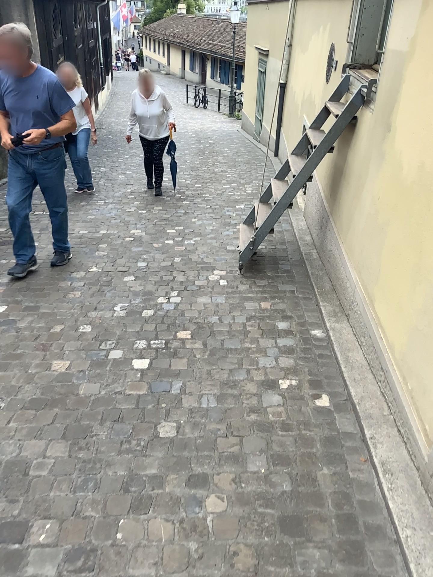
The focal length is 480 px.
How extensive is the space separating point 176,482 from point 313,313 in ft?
5.39

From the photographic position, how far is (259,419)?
214 cm

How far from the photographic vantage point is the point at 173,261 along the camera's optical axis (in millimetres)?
4004

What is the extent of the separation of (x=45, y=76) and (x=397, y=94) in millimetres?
2259

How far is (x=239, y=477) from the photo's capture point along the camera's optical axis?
182 centimetres

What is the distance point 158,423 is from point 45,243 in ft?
8.73

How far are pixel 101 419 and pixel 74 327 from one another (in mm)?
946

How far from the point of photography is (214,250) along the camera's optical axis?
428 centimetres

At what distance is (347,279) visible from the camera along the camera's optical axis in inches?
119

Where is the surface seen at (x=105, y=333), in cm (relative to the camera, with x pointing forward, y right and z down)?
(286, -65, 31)

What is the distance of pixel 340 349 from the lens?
8.76 ft

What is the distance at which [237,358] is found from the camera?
2.62 m

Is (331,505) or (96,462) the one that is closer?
(331,505)

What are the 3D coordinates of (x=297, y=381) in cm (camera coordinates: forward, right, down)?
(243, 41, 50)

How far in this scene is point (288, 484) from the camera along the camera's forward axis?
179 cm

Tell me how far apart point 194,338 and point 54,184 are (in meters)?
1.70

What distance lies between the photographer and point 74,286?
3508 millimetres

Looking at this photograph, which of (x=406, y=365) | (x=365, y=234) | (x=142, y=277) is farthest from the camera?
(x=142, y=277)

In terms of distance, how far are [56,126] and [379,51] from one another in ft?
7.04

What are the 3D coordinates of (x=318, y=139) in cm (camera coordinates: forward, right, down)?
(335, 71, -99)

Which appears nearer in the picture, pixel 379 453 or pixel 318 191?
pixel 379 453

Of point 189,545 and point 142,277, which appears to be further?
point 142,277

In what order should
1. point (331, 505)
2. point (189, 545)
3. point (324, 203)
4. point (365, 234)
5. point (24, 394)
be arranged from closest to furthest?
point (189, 545) → point (331, 505) → point (24, 394) → point (365, 234) → point (324, 203)
